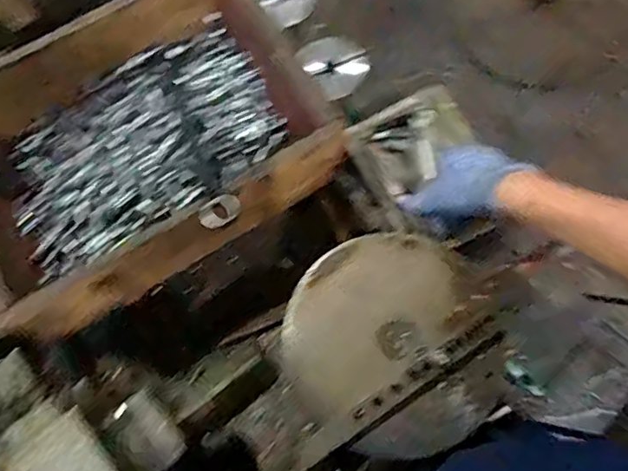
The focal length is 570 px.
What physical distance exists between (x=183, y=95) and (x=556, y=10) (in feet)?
3.844

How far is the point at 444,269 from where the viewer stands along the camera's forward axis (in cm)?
50.3

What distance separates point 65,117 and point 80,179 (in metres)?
0.071

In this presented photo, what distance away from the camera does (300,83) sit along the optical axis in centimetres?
60.1

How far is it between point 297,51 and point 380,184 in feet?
0.566

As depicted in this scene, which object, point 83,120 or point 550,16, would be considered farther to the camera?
point 550,16

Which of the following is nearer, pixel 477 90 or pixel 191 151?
pixel 191 151

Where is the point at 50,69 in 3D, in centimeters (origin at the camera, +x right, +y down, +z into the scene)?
(-28.0, -17.6, 58.7)

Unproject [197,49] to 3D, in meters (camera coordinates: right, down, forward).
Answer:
(-0.133, -0.211, 0.631)

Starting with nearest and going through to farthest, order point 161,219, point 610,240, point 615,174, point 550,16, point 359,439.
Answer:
point 610,240 → point 359,439 → point 161,219 → point 550,16 → point 615,174

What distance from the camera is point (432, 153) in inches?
26.11

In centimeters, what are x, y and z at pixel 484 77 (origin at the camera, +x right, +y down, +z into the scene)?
(45.4, -42.3, 153.0)

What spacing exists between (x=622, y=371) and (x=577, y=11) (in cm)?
107.9

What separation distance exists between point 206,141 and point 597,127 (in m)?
1.225

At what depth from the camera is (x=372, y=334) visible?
19.49 inches

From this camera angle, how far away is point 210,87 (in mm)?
615

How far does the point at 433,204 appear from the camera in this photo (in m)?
0.551

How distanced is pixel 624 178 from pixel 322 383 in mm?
1348

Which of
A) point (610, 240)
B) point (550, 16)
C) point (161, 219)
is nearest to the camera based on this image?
point (610, 240)

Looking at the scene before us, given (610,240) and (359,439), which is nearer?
(610,240)

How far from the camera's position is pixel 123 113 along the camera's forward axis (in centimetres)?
59.6

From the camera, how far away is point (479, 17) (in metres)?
1.483

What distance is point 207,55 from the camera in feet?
2.061
